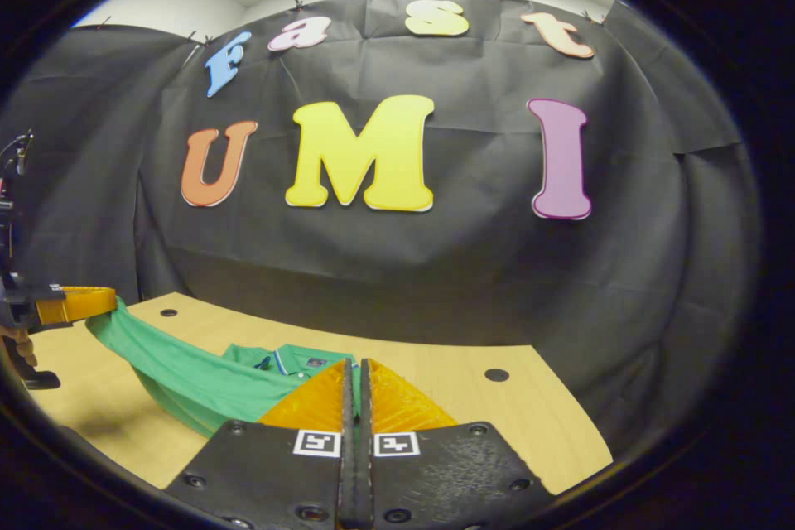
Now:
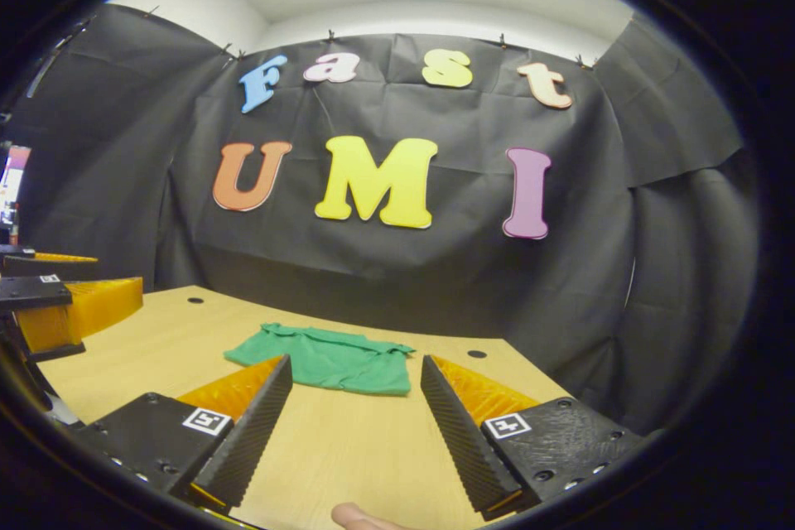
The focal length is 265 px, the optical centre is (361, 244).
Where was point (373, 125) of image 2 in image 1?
[349, 86]
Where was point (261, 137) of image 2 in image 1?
[225, 119]
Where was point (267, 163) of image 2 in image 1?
[232, 147]
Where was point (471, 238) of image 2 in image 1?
[490, 222]
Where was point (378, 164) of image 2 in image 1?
[357, 131]
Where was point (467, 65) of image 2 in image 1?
[460, 13]
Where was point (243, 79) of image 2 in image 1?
[208, 63]
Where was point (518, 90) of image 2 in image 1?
[528, 38]
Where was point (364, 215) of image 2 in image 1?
[344, 199]
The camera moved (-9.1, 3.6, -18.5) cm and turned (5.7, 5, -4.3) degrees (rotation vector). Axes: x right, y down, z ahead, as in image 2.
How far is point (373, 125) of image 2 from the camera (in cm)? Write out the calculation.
Match in image 1: (349, 86)
Lens distortion: too large to triangulate
Estimated depth ≈ 81.3 cm
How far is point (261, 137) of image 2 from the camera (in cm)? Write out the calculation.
Match in image 1: (225, 119)
Lens distortion: too large to triangulate
Estimated depth ≈ 89.7 cm
